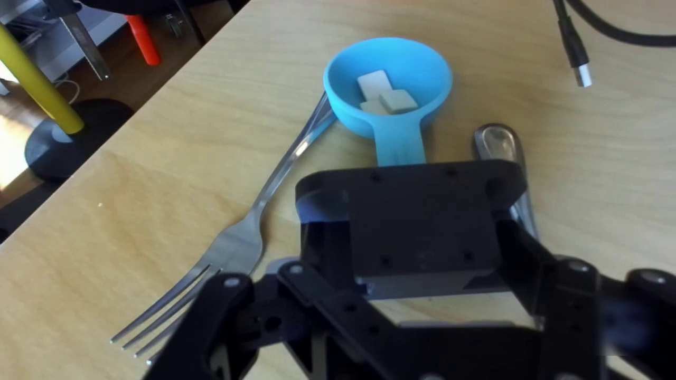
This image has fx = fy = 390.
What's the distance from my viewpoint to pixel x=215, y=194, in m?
0.21
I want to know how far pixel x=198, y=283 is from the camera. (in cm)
18
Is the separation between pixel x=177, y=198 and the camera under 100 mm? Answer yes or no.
no
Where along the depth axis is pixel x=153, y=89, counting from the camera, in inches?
57
